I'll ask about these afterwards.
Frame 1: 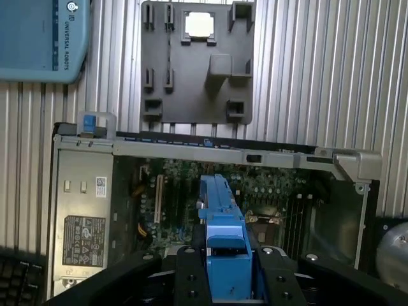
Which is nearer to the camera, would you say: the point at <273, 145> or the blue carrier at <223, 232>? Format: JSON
{"value": "blue carrier at <223, 232>"}
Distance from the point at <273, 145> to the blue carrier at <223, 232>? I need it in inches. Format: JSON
{"value_in": 14.5}
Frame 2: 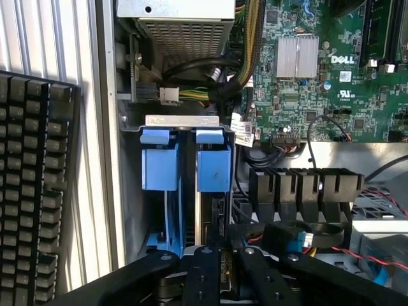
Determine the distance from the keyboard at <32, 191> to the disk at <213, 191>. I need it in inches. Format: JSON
{"value_in": 9.4}
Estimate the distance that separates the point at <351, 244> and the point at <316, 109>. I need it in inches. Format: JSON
{"value_in": 5.8}
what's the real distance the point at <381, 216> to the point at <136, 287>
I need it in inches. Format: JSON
{"value_in": 9.7}
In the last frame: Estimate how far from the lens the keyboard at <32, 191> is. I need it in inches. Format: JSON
{"value_in": 11.3}
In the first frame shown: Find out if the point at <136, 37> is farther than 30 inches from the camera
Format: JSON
{"value": false}
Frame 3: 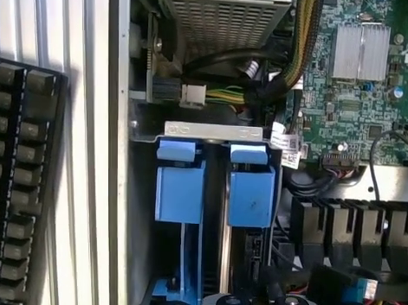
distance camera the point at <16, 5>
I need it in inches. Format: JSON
{"value_in": 12.2}
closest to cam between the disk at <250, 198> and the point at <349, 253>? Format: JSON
{"value": "disk at <250, 198>"}
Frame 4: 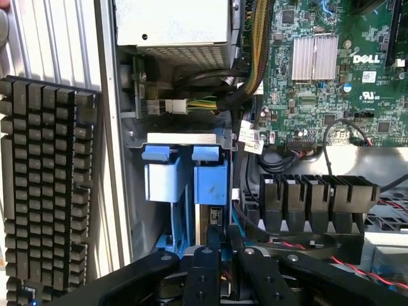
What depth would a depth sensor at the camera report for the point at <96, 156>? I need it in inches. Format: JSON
{"value_in": 12.8}
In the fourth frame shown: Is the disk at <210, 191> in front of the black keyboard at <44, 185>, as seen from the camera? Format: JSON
{"value": true}
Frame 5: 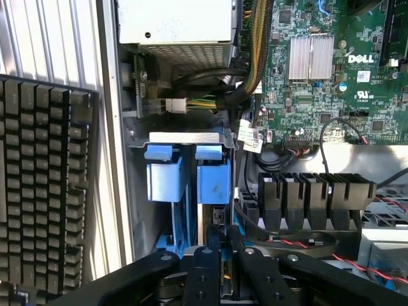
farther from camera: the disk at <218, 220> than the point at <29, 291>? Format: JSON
{"value": false}
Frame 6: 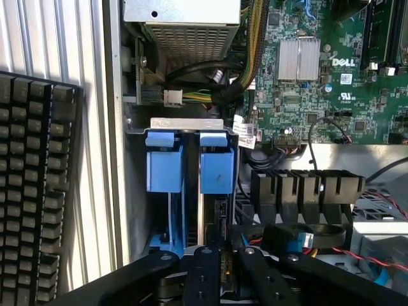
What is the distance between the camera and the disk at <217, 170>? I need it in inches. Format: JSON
{"value_in": 6.3}
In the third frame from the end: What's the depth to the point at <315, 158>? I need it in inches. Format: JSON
{"value_in": 11.7}
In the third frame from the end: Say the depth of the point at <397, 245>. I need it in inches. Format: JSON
{"value_in": 8.7}
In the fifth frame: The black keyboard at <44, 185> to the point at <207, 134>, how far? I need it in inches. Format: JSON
{"value_in": 10.5}
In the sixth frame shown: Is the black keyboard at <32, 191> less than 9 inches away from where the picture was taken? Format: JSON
{"value": false}
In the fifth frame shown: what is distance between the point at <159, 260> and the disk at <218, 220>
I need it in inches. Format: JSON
{"value_in": 3.2}
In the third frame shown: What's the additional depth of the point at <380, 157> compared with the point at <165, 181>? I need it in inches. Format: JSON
{"value_in": 5.2}
